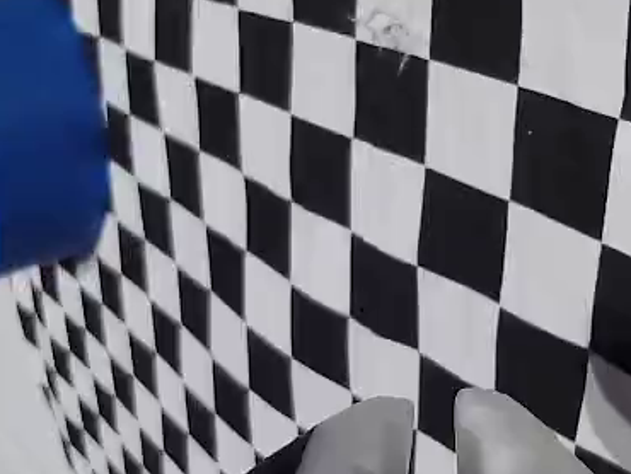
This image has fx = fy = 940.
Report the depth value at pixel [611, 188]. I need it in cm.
13.6 centimeters
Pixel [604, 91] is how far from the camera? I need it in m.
0.132 meters
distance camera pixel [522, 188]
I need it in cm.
15.1 centimeters
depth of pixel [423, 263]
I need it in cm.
17.6 centimeters
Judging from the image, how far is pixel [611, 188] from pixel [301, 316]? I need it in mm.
95 millimeters
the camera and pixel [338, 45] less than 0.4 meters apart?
yes
